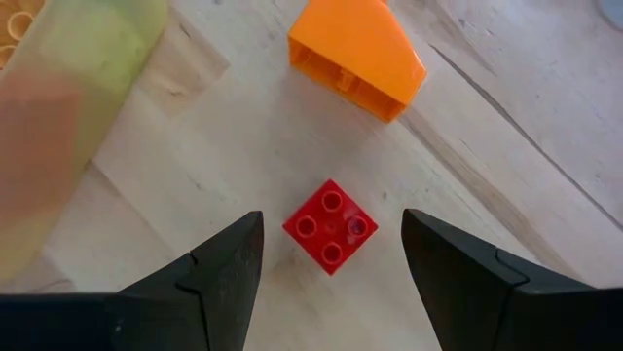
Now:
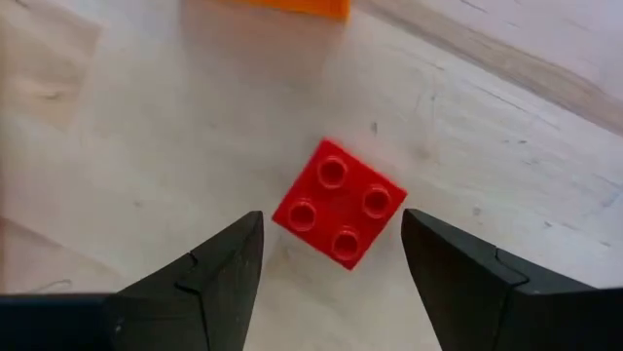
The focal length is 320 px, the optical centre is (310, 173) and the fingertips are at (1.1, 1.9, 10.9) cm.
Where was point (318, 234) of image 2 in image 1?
[314, 242]
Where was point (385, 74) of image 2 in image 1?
[402, 165]
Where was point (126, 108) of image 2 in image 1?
[222, 121]
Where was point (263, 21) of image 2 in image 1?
[336, 104]
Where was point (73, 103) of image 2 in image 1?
[187, 103]
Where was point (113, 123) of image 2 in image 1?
[208, 127]
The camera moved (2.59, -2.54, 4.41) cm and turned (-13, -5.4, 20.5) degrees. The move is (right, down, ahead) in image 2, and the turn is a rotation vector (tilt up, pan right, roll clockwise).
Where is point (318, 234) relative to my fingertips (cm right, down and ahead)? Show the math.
Match in image 1: (314, 242)
Lens distortion: small
Without the rotation = (314, 242) rotated by (13, 5.4, -20.5) degrees = (354, 159)
Disparity in y = 159 - 234 = -75 px
Pixels from centre = 159 - 173 = -14 px
Depth = (focal length * move down - pixels from centre * move ahead) / disparity = (320 * (-2.54) - (-14) * 4.41) / (-75) = (-812.8 - (-61.74)) / (-75) = -751.06 / (-75) = 10.0 cm
Right of the camera = (x - centre x) * depth / focal length = (318 - 310) * 10.0 / 320 = 0.2 cm
Down from the camera = (y - centre y) * depth / focal length = (234 - 173) * 10.0 / 320 = 1.9 cm
From the fingertips = (right, down, depth) - fingertips = (0.2, 1.9, 10.0) - (1.1, 1.9, 10.9) = (-0.9, 0.0, -0.9) cm
Would closing now pinch that exact spot? yes
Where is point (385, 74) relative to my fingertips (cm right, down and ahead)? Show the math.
Match in image 1: (402, 165)
Lens distortion: small
Without the rotation = (402, 165) rotated by (13, 5.4, -20.5) degrees = (417, 50)
Disparity in x = 417 - 385 = 32 px
Pixels from centre = 417 - 310 = 107 px
Depth = (focal length * move right - pixels from centre * move ahead) / disparity = (320 * 2.59 - 107 * 4.41) / 32 = (828.8 - 471.87) / 32 = 356.93 / 32 = 11.2 cm
Right of the camera = (x - centre x) * depth / focal length = (385 - 310) * 11.2 / 320 = 2.6 cm
Down from the camera = (y - centre y) * depth / focal length = (74 - 173) * 11.2 / 320 = -3.5 cm
From the fingertips = (right, down, depth) - fingertips = (2.6, -3.5, 11.2) - (1.1, 1.9, 10.9) = (1.5, -5.4, 0.3) cm
Would closing now pinch that exact spot? no
